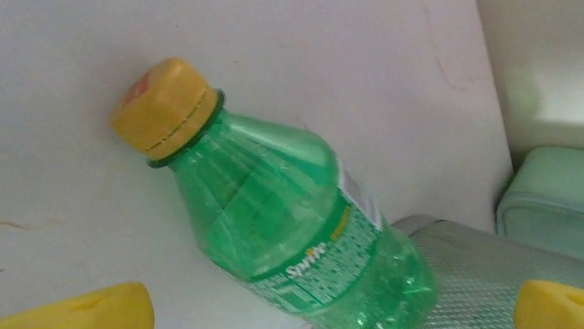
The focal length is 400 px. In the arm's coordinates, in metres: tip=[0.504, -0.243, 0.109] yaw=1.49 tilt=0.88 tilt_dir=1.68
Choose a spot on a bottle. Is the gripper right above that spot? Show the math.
Bottle: pixel (294, 235)
Where the gripper would land: (205, 233)
Offset right in the image ≈ 0.017 m
Offset up in the image ≈ -0.001 m
Image right, in the arm's axes = (cos(yaw), sin(yaw)) = (cos(1.49), sin(1.49)) = (0.081, 0.997)
Image up, in the arm's axes = (-sin(yaw), cos(yaw)) = (-0.997, 0.081)
Move = offset right × image right + offset up × image up = 0.017 × (0.081, 0.997) + (-0.001) × (-0.997, 0.081) = (0.002, 0.017) m
Goal = tip + move = (0.504, -0.243) + (0.002, 0.017) = (0.506, -0.226) m
Distance to move = √(0.002² + 0.017²) = 0.017 m
Lined up (within 0.02 m)? 0.017 < 0.02, so yes
